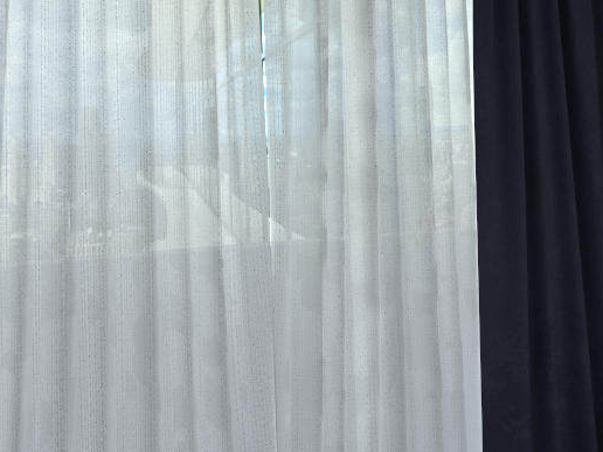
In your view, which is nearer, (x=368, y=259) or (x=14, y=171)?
(x=14, y=171)

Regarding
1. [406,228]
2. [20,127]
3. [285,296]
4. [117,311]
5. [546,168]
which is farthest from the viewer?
[546,168]

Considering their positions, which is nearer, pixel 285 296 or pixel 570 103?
pixel 285 296

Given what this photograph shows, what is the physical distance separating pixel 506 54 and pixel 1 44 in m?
2.00

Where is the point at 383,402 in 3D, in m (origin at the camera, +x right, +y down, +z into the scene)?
(0.30, 0.63, 3.86)

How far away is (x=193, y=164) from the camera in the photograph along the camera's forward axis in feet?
11.4

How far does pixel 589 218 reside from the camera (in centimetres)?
433

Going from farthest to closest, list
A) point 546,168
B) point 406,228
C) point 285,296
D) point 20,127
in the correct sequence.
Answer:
point 546,168 → point 406,228 → point 285,296 → point 20,127

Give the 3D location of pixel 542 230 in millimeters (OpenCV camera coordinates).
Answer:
(981, 22, 4184)

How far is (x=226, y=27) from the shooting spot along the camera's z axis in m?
3.45

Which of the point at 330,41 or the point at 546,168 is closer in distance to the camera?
the point at 330,41

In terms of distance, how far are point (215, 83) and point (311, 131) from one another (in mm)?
411

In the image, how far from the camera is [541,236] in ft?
13.7

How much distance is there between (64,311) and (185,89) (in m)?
0.79

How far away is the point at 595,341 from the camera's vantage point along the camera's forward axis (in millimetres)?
4376

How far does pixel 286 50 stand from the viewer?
11.8 ft

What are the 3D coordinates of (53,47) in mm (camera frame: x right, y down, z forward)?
(-764, -551, 3203)

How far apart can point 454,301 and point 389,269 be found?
32cm

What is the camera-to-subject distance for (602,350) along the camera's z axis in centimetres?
436

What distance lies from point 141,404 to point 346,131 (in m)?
1.18

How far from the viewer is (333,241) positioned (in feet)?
12.2

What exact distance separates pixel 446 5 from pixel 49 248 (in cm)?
180

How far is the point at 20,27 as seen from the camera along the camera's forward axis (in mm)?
3142
